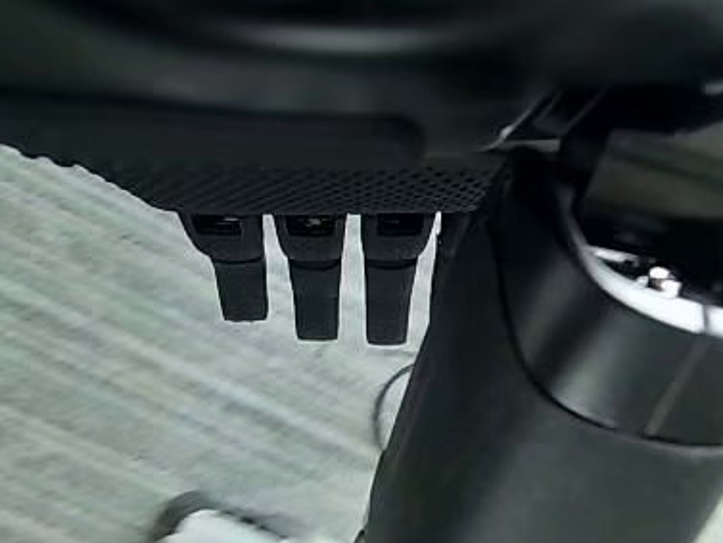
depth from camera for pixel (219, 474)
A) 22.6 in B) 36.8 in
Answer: A
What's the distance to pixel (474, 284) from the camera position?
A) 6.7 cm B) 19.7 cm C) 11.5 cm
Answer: A
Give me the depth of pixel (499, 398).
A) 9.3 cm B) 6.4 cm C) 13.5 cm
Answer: B
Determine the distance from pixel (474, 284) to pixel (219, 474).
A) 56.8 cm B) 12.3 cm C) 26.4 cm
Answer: A
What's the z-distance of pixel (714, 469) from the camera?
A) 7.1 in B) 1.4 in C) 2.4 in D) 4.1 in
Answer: C
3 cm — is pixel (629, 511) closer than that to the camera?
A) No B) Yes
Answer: A
